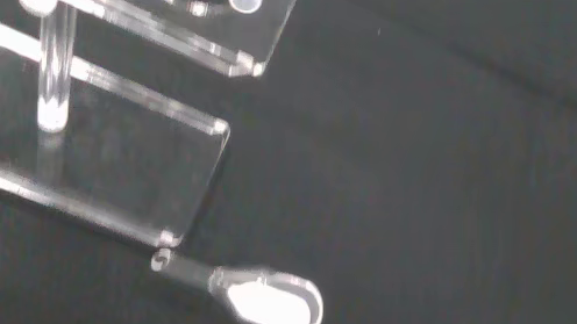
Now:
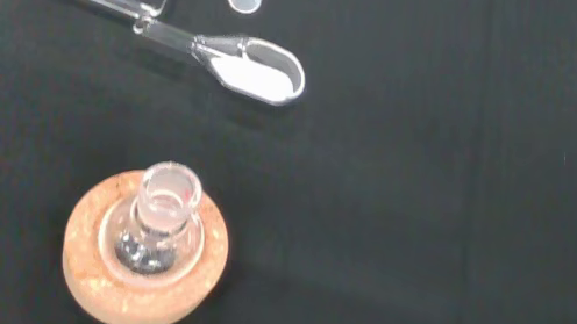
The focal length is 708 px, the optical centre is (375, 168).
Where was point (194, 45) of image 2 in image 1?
[212, 280]
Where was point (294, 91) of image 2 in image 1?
[312, 323]
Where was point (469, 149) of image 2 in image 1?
out of view
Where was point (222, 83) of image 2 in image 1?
[238, 317]
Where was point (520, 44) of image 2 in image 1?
[551, 249]
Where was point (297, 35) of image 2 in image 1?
[319, 253]
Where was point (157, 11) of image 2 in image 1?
[178, 239]
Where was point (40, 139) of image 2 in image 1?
out of view
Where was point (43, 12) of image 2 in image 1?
[60, 245]
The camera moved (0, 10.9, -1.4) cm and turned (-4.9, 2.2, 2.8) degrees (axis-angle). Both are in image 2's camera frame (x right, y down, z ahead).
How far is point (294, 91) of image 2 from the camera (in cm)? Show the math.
Same point in image 1: (312, 323)
Lens distortion: small
Corrected for the turn = (312, 323) rotated by (4.9, -2.2, -2.8) degrees = (292, 265)
Disparity in y = 265 - 91 = 174 px
Pixels from centre = 265 - 168 = 97 px
Depth = (focal length * move down - pixels from centre * move ahead) / disparity = (708 * 10.9 - 97 * (-1.4)) / 174 = (7717.2 - (-135.8)) / 174 = 7853 / 174 = 45.1 cm
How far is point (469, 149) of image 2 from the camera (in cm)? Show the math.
Same point in image 1: out of view, so can't triangulate
Estimated depth ≈ 50.6 cm
